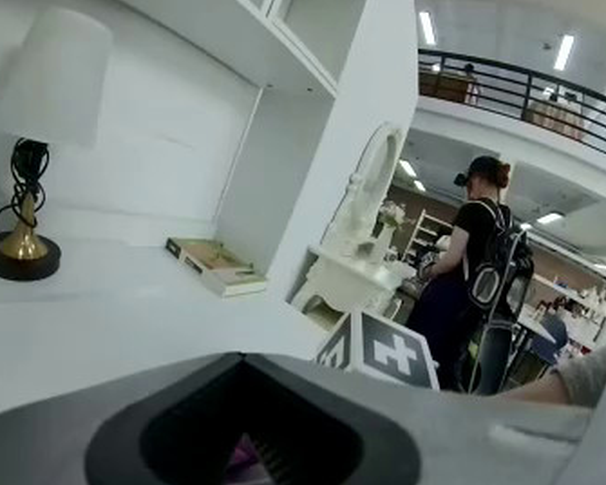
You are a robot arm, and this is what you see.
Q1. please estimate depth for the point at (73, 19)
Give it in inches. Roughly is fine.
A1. The point at (73, 19) sits about 7 inches away.

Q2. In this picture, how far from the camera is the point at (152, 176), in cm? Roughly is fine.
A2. About 56 centimeters from the camera.

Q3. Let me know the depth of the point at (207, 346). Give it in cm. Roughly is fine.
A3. Roughly 40 centimeters from the viewpoint.

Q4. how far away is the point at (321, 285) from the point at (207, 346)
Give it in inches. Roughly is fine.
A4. Close to 42 inches.

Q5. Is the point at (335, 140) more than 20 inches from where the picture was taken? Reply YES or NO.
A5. YES

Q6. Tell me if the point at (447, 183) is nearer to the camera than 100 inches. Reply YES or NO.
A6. NO

